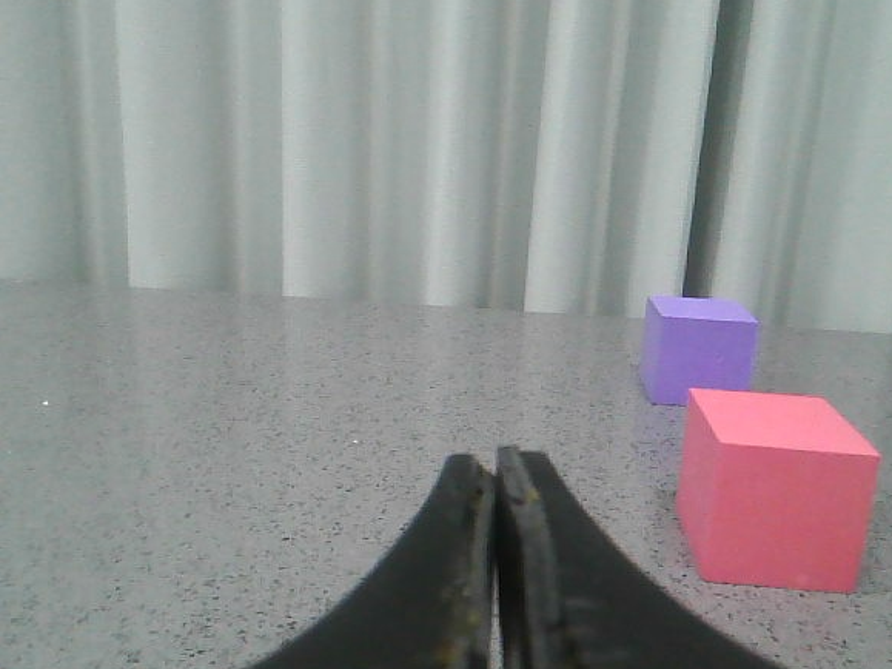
For the red-pink cube at (x=777, y=474) versus the purple cube at (x=698, y=346), the deeper object is the purple cube.
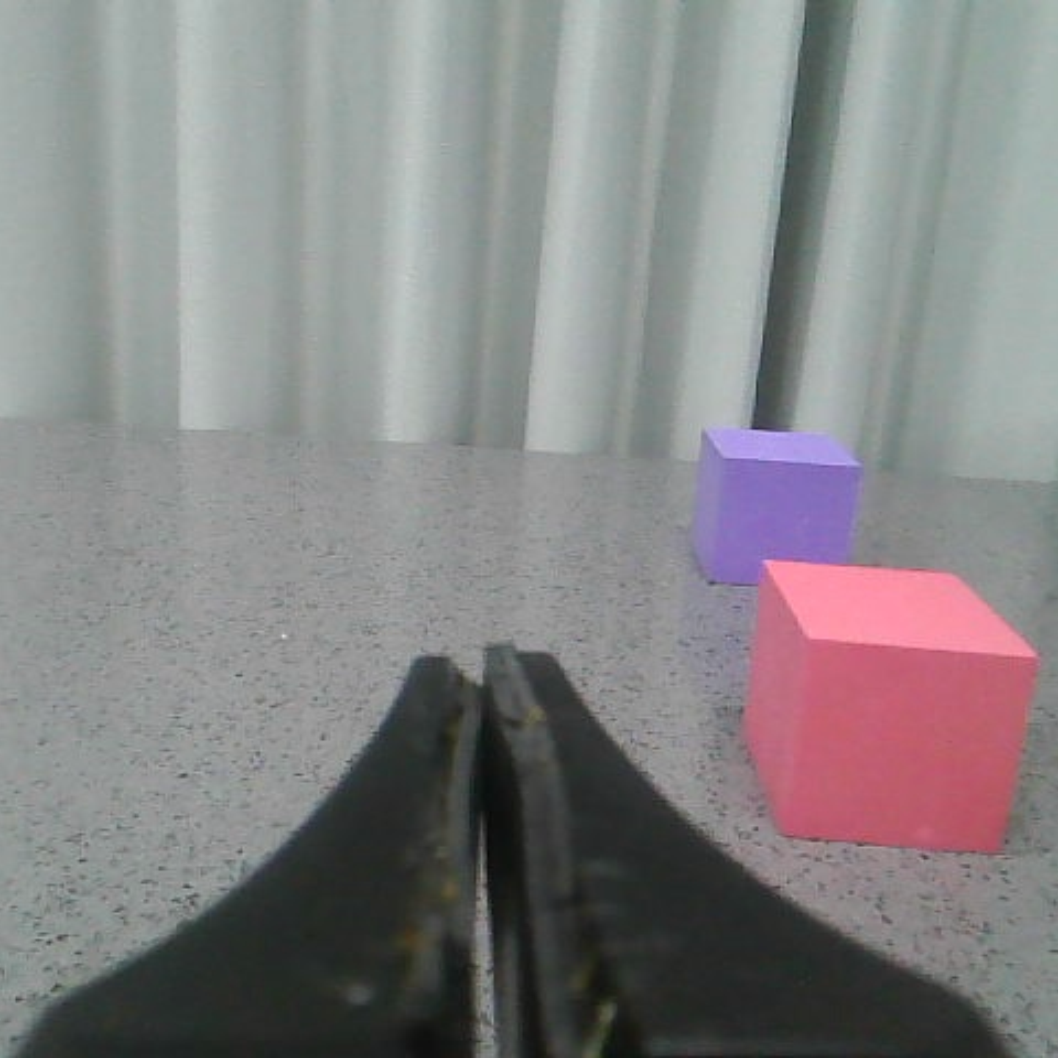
For the purple cube at (x=776, y=494) versus the red-pink cube at (x=889, y=682), the deeper object is the purple cube.
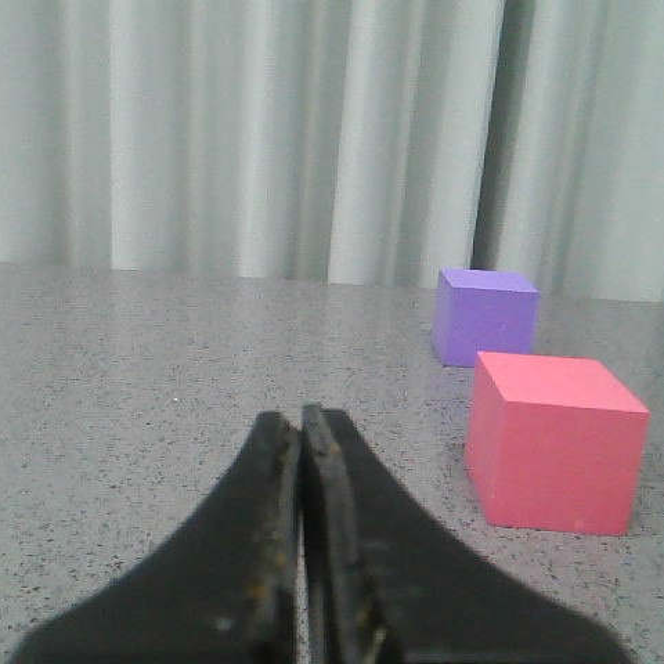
For the purple cube at (x=486, y=310) versus the red-pink cube at (x=556, y=428), the deeper object is the purple cube.
